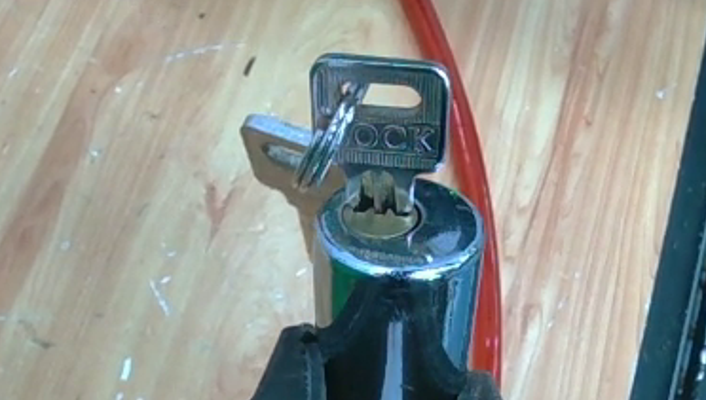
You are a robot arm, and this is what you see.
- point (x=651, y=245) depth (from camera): 15.3 in
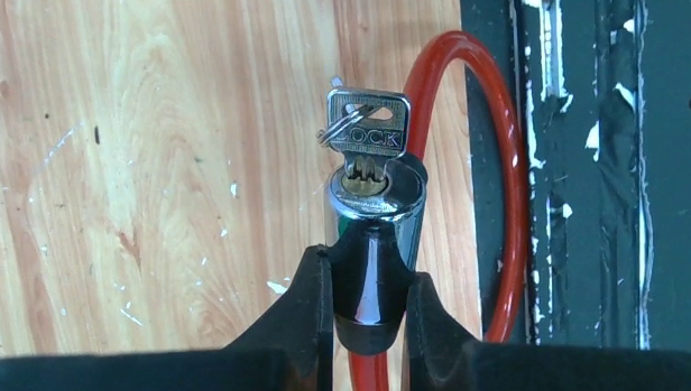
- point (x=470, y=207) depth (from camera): 10.9 in
